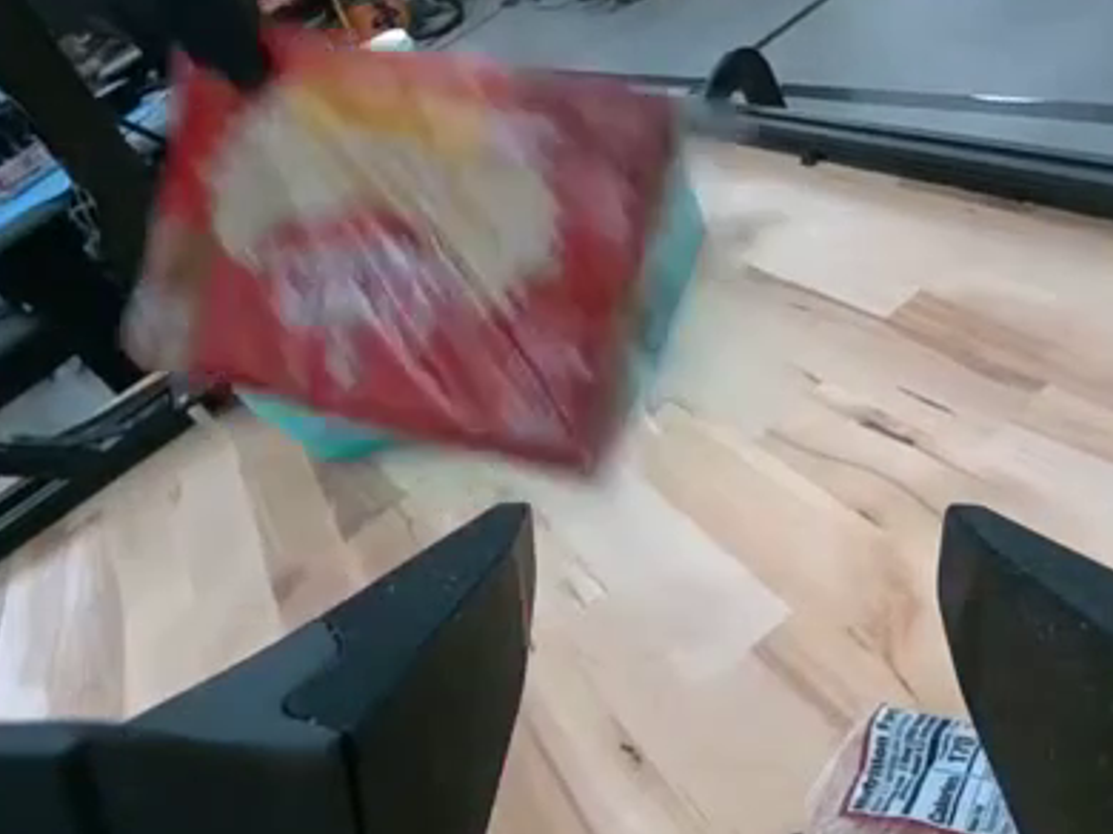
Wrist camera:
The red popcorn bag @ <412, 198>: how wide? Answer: 96 mm
